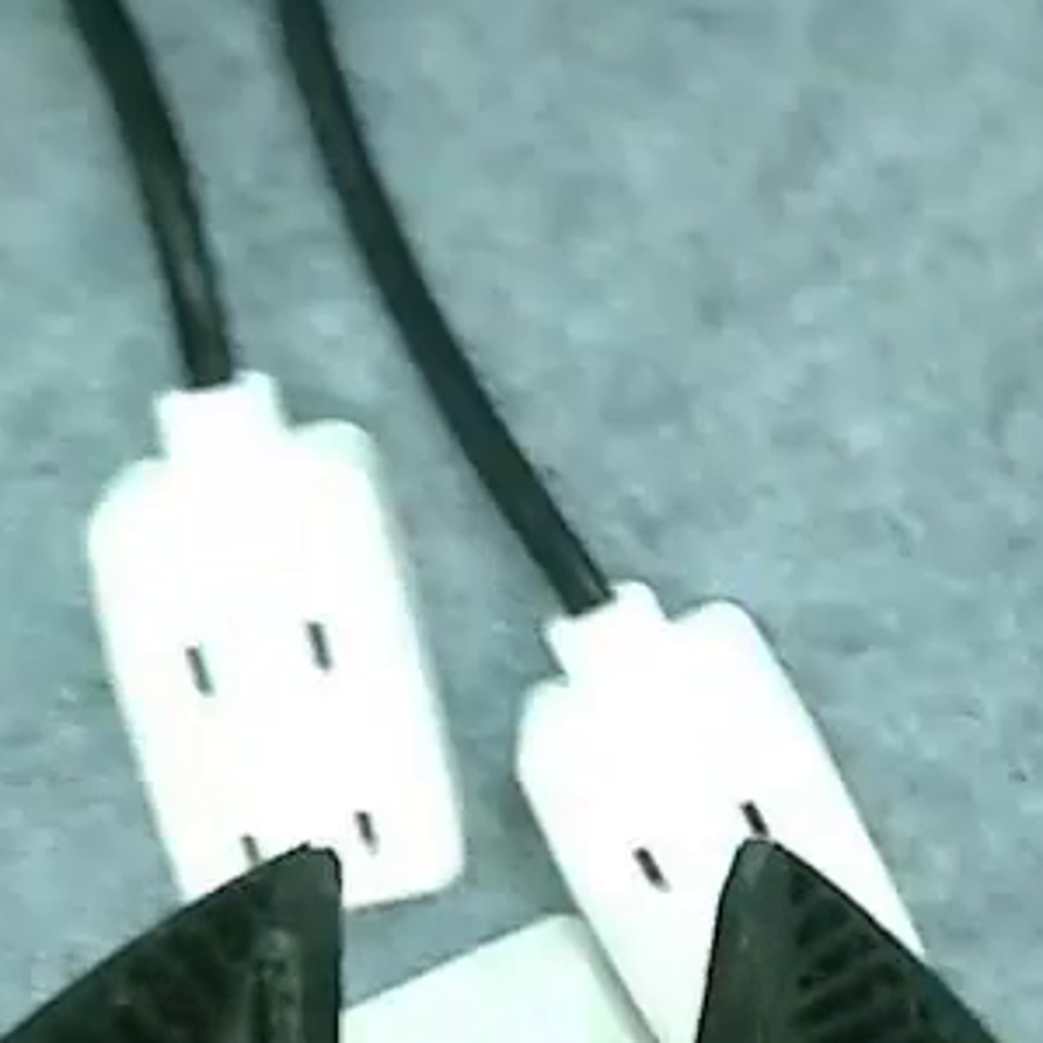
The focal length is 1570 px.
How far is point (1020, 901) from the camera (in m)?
0.184
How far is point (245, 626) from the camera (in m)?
0.151
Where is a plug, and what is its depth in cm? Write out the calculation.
Pixel: (249, 563)
Edges: (115, 688), (416, 613)
Apparent size = √((416 − 115)² + (688 − 613)²) = 310 px
True size ≈ 3.1 cm
Distance from the camera = focal length × true size / apparent size = 1570 × 3.1 / 310 = 15.7 cm
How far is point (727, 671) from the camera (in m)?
0.155
